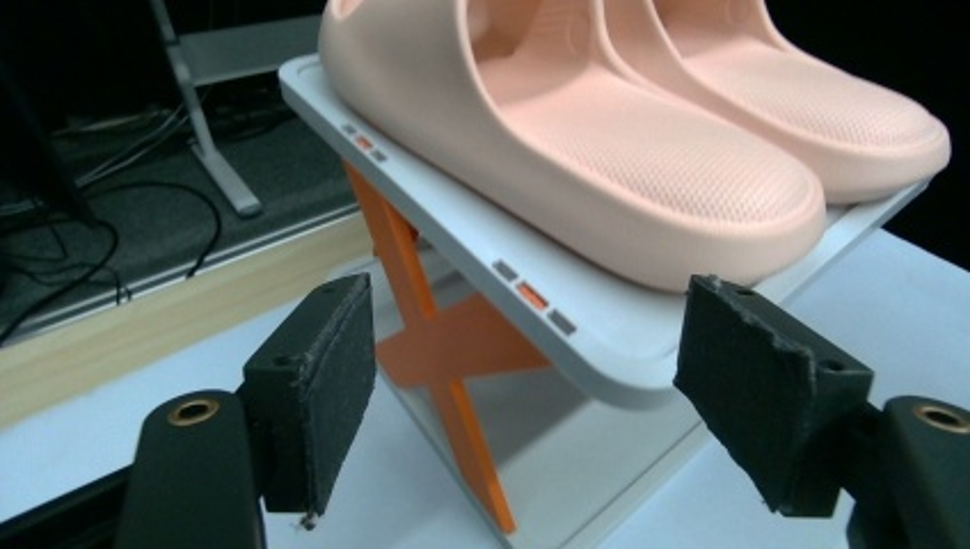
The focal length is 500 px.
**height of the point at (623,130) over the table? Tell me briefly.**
It's 0.202m up.

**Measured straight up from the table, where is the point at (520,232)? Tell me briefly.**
It's 0.172m up.

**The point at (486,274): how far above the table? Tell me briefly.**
Its height is 0.172m.

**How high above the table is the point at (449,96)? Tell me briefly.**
It's 0.204m up.

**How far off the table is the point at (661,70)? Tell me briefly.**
It's 0.203m up.

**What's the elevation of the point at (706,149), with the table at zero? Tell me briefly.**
Its height is 0.206m.

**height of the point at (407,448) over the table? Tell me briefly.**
It's 0.000m up.

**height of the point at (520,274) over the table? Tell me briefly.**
Its height is 0.174m.

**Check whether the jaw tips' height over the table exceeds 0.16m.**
Yes.

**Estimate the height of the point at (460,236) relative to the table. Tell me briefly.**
Its height is 0.174m.

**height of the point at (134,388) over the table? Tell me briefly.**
Its height is 0.000m.

